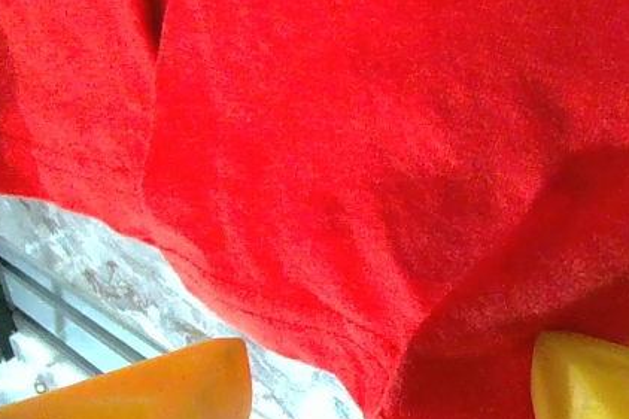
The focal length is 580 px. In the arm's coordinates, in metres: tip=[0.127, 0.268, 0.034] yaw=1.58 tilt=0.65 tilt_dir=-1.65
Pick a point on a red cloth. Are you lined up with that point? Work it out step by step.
Red cloth: pixel (428, 63)
Going straight down, the gripper lands at: (416, 337)
Offset right in the image ≈ -0.006 m, ignoring height (the point only appears right of the landing spot because of the viewpoint)
Offset up in the image ≈ 0.044 m
Image right, in the arm's axes = (cos(yaw), sin(yaw)) = (cos(1.58), sin(1.58)) = (-0.009, 1.000)
Image up, in the arm's axes = (-sin(yaw), cos(yaw)) = (-1.000, -0.009)
Move = offset right × image right + offset up × image up = -0.006 × (-0.009, 1.000) + 0.044 × (-1.000, -0.009) = (-0.044, -0.006) m
New position = tip + move = (0.127, 0.268) + (-0.044, -0.006) = (0.083, 0.262) m
Distance to move = √((-0.044)² + (-0.006)²) = 0.044 m
Lined up (within 0.02 m)? 0.044 ≥ 0.02, so no
